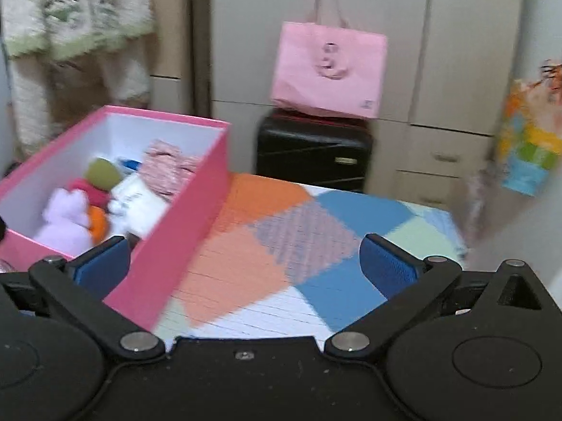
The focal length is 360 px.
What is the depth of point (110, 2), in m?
1.078
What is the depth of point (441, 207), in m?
1.257
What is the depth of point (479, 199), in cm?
105.2
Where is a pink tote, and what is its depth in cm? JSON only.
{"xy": [327, 73], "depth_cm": 100.8}
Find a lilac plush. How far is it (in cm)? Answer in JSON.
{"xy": [64, 233], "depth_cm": 36.8}
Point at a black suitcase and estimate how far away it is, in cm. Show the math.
Pixel: (298, 148)
Edges: (257, 139), (370, 157)
Span in pixels = sqrt((370 - 257)^2 + (157 - 139)^2) = 114 px
Actual span ≈ 33.5 cm
Depth = focal length * actual span / span in pixels = 360 * 33.5 / 114 = 105.8 cm
